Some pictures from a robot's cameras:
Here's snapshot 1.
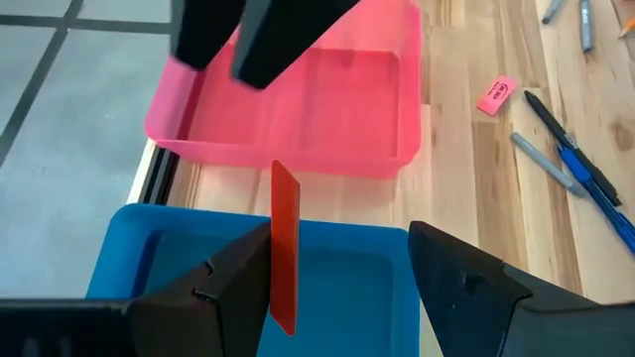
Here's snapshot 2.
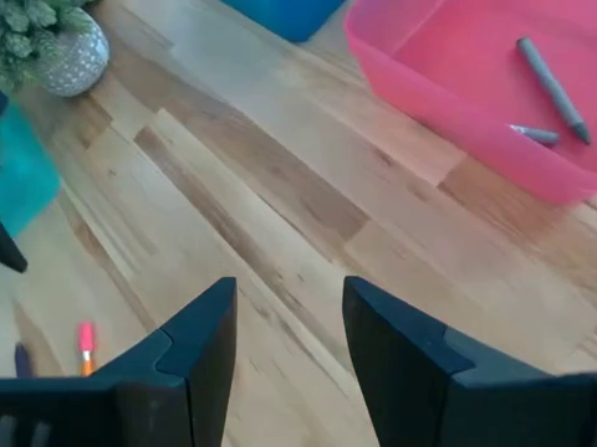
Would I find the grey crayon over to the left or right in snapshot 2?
Right.
